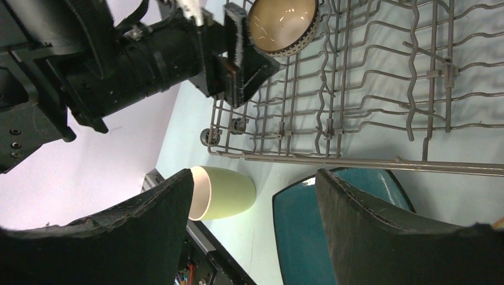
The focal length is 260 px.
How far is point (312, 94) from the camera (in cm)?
37.8
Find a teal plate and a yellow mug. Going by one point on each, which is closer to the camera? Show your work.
Teal plate: at (301, 228), depth ≈ 34.2 cm
Yellow mug: at (224, 193), depth ≈ 37.8 cm
Compare the depths: 34.2 < 37.8
Answer: teal plate
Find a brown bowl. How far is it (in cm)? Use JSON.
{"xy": [282, 24], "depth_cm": 41.2}
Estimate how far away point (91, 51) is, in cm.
18.6
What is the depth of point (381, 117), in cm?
30.3
